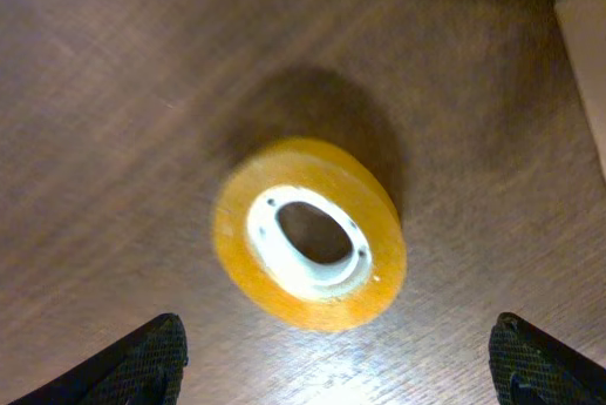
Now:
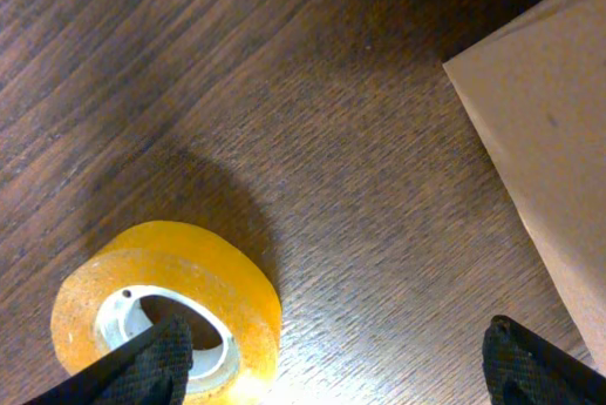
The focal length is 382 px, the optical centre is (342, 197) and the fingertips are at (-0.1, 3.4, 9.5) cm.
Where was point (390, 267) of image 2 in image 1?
[512, 199]
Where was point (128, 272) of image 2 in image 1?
[283, 175]
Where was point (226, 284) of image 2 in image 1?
[369, 193]
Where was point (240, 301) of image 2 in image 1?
[379, 210]
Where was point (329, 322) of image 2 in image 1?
[445, 250]
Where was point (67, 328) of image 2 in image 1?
[225, 220]
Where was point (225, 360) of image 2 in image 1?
[354, 269]
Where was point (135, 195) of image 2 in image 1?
[284, 113]
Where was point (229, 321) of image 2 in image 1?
[366, 229]
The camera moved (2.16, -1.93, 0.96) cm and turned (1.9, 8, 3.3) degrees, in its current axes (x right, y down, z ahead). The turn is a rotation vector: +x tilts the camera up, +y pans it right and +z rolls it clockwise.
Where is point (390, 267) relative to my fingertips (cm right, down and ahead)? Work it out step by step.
In image 1: (512, 199)
Lens distortion: small
Corrected for the turn = (512, 199) rotated by (-1.9, -8, -3.3) degrees = (452, 203)
Disparity in y = 203 − 267 = -64 px
Pixels from centre = 203 − 197 = 6 px
Depth = (focal length × move down − pixels from centre × move ahead) / disparity = (382 × (-1.93) − 6 × 0.96) / (-64) = (-737.26 − 5.76) / (-64) = -743.02 / (-64) = 11.6 cm
Right of the camera = (x − centre x) × depth / focal length = (390 − 342) × 11.6 / 382 = 1.5 cm
Down from the camera = (y − centre y) × depth / focal length = (267 − 197) × 11.6 / 382 = 2.1 cm
Offset = (right, down, depth) − fingertips = (1.5, 2.1, 11.6) − (-0.1, 3.4, 9.5) = (1.6, -1.3, 2.1) cm
Is that point where the fingertips would close? no
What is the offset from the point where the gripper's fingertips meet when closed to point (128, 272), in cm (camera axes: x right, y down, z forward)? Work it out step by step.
In image 1: (283, 175)
Lens distortion: small
Corrected for the turn = (283, 175) rotated by (-1.9, -8, -3.3) degrees = (226, 192)
Disparity in x = 226 − 128 = 98 px
Pixels from centre = 226 − 342 = -116 px
Depth = (focal length × move right − pixels from centre × move ahead) / disparity = (382 × 2.16 − (-116) × 0.96) / 98 = (825.12 − (-111.36)) / 98 = 936.48 / 98 = 9.6 cm
Right of the camera = (x − centre x) × depth / focal length = (128 − 342) × 9.6 / 382 = -5.4 cm
Down from the camera = (y − centre y) × depth / focal length = (272 − 197) × 9.6 / 382 = 1.9 cm
Offset = (right, down, depth) − fingertips = (-5.4, 1.9, 9.6) − (-0.1, 3.4, 9.5) = (-5.3, -1.5, 0.1) cm
Is that point where the fingertips would close? no
